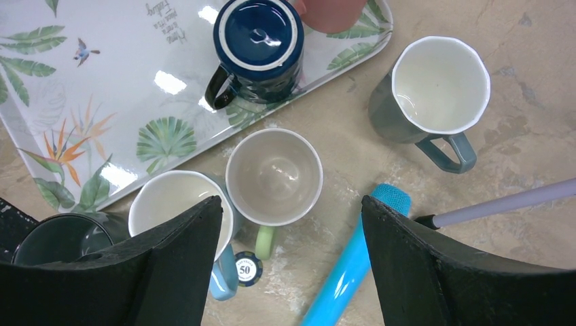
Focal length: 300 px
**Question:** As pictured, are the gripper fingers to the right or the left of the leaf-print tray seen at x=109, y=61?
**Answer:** right

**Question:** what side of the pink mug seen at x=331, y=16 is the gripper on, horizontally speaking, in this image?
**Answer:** left

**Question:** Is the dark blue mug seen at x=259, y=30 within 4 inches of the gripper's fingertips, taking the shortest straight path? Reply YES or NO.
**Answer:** NO

